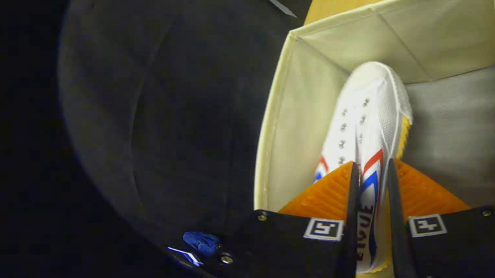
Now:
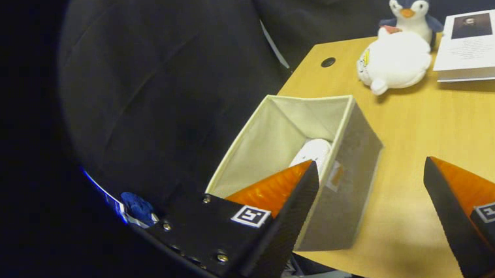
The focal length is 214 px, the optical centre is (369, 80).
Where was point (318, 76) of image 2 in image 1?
[344, 2]
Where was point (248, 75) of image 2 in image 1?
[255, 40]
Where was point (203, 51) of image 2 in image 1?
[190, 31]
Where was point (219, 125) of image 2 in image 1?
[243, 111]
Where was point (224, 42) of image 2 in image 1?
[211, 12]
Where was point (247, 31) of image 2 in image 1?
out of view
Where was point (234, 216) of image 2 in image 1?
on the gripper
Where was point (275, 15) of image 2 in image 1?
out of view
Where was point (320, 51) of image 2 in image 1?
out of view
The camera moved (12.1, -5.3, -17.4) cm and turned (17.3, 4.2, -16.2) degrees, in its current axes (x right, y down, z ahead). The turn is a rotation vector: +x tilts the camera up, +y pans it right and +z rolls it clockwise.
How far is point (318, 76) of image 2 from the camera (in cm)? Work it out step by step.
Same point in image 1: (344, 2)
Lens distortion: too large to triangulate
Depth by eye ≈ 71.0 cm
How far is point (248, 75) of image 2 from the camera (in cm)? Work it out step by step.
Same point in image 1: (255, 40)
Lens distortion: too large to triangulate
Depth by eye ≈ 89.3 cm
